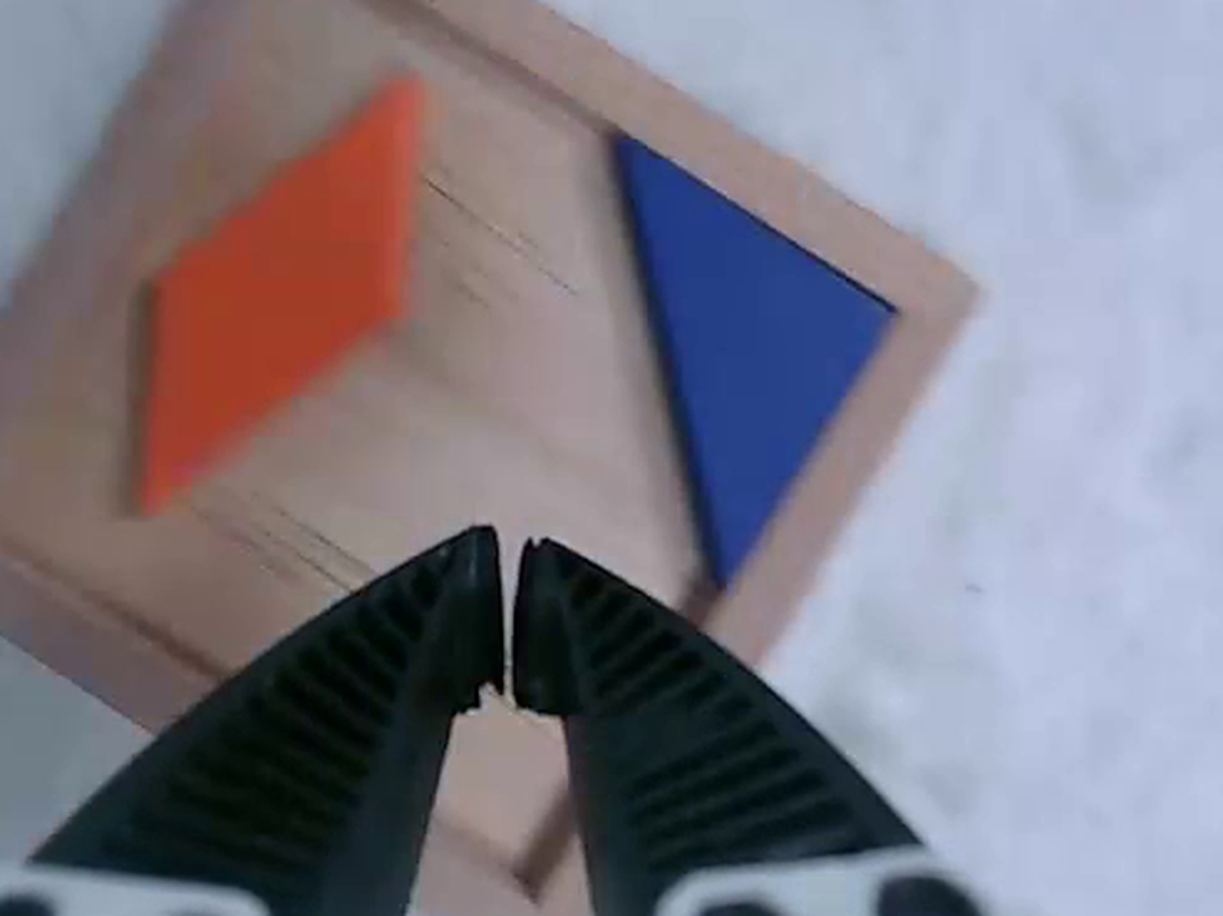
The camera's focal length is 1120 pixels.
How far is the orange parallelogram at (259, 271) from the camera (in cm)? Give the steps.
Actual span ≈ 2.9 cm
Edge pixels: (217, 220), (336, 363)
Apparent span = √((336 - 217)² + (363 - 220)²) = 186 px
Distance from the camera = focal length × actual span / apparent span = 1120 × 2.9 / 186 = 17.5 cm
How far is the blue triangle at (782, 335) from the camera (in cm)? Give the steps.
Actual span ≈ 3.6 cm
Edge pixels: (660, 364), (895, 310)
Apparent span = √((895 - 660)² + (364 - 310)²) = 241 px
Distance from the camera = focal length × actual span / apparent span = 1120 × 3.6 / 241 = 16.7 cm
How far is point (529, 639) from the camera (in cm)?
11.9
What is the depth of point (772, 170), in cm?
17.1
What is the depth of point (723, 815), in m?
0.085
